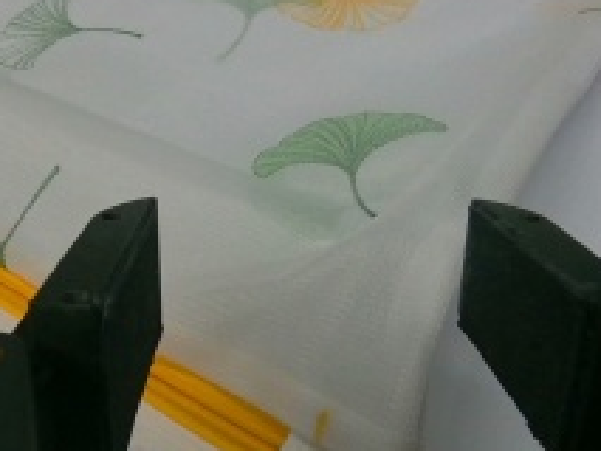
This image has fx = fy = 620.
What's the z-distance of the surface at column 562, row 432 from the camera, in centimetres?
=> Approximately 7.8 cm.
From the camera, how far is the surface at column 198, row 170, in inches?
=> Approximately 7.5 in.
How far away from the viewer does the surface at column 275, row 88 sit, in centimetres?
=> Approximately 21.4 cm.
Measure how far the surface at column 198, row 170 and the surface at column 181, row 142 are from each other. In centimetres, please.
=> Approximately 1.6 cm.
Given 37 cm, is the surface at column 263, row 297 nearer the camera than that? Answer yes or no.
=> Yes.
